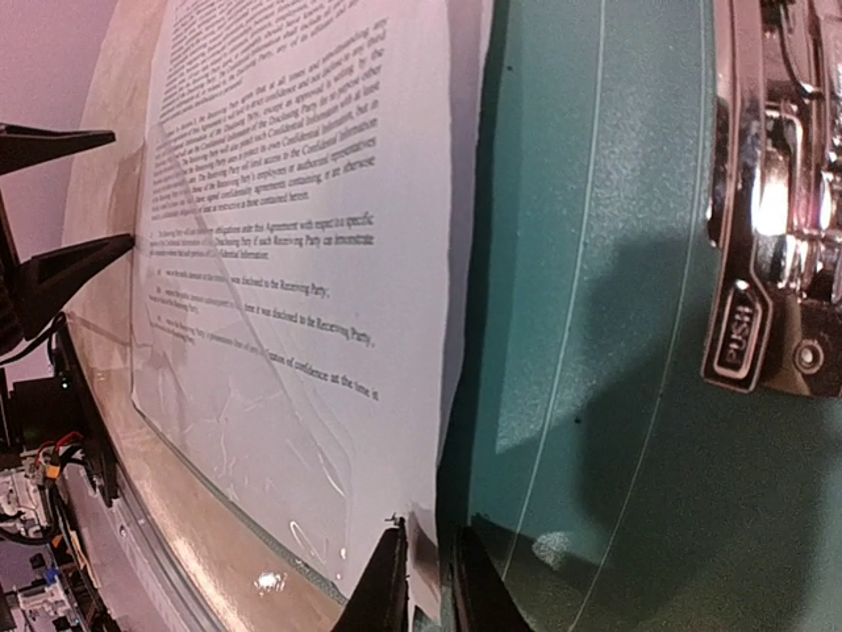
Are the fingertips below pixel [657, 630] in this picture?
no
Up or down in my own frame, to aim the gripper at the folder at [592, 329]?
up
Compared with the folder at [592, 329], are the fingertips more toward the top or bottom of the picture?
bottom
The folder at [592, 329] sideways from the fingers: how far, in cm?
right: 3.0 cm
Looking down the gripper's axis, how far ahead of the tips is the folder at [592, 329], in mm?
approx. 7 mm
